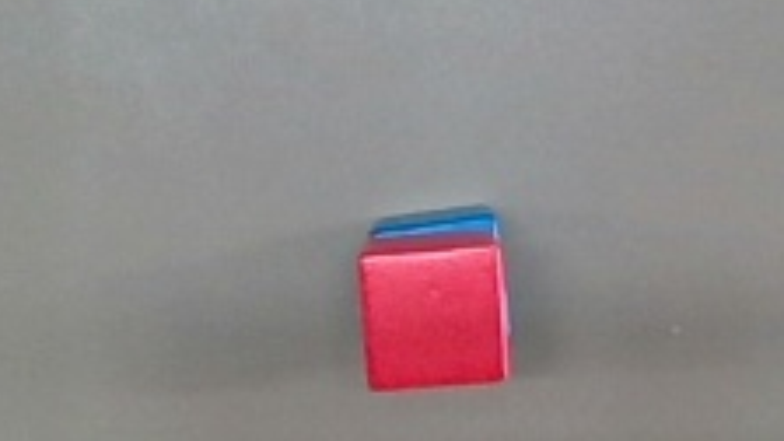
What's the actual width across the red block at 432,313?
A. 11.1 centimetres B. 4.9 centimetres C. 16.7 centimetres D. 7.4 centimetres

B.

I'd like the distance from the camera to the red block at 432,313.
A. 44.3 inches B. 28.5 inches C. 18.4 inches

C.

